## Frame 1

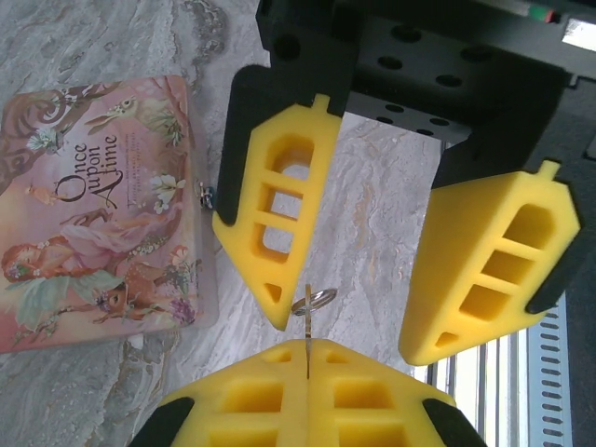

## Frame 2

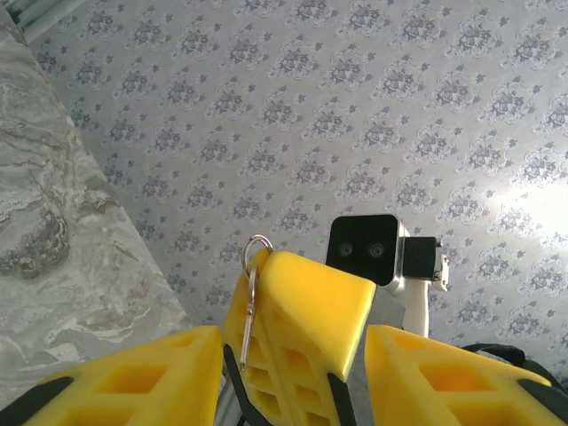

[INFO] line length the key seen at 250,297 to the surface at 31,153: 47.9 cm.
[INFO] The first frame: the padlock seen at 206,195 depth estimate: 35.4 cm.
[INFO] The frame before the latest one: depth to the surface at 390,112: 12.5 cm.
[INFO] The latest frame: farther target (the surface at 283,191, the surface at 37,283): The surface at 283,191.
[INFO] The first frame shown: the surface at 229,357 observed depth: 36.2 cm.
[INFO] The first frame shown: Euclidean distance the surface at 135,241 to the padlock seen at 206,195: 7.8 cm.
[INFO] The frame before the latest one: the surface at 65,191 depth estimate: 32.4 cm.
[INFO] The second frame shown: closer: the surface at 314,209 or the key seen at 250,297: The key seen at 250,297.
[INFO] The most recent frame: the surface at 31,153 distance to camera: 44.5 cm.
